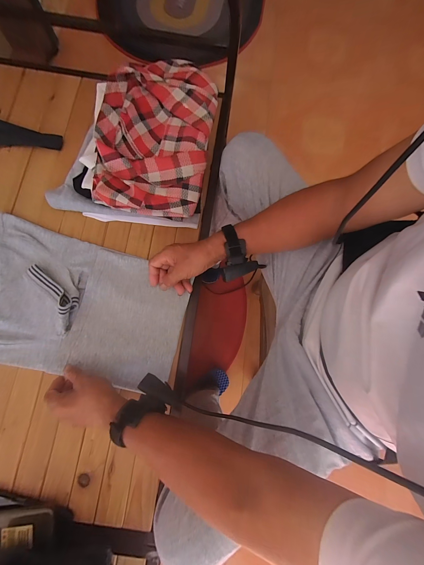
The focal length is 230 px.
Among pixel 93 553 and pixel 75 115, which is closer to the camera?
pixel 93 553

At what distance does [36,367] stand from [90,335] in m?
0.110

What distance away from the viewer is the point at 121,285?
465mm

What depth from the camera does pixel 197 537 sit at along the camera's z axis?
1.050 feet

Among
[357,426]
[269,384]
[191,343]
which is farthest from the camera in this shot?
[191,343]

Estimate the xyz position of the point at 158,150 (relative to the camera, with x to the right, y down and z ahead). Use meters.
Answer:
(-0.106, -0.259, 0.457)

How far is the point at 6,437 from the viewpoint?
16.59 inches

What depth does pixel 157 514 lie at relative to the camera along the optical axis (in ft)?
1.184

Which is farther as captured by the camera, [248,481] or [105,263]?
[105,263]

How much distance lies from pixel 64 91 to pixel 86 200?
0.304m

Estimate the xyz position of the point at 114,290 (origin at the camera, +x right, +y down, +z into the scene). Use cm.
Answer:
(-19.4, 1.7, 46.2)

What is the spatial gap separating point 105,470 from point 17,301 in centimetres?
35.3

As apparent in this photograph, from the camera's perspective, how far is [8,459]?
413mm

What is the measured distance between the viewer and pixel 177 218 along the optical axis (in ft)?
1.514

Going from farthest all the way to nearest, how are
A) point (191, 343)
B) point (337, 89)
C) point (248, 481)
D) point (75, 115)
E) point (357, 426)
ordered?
1. point (337, 89)
2. point (191, 343)
3. point (75, 115)
4. point (357, 426)
5. point (248, 481)

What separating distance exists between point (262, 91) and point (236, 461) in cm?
135.6

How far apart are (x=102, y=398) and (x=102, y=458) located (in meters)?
0.171

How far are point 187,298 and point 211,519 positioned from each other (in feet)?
1.037

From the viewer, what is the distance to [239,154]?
46.1 centimetres

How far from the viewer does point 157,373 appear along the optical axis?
43.7 centimetres

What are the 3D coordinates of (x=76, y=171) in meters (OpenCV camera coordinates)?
(-0.283, -0.231, 0.487)

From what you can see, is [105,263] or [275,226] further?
[105,263]

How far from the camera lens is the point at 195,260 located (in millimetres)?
414
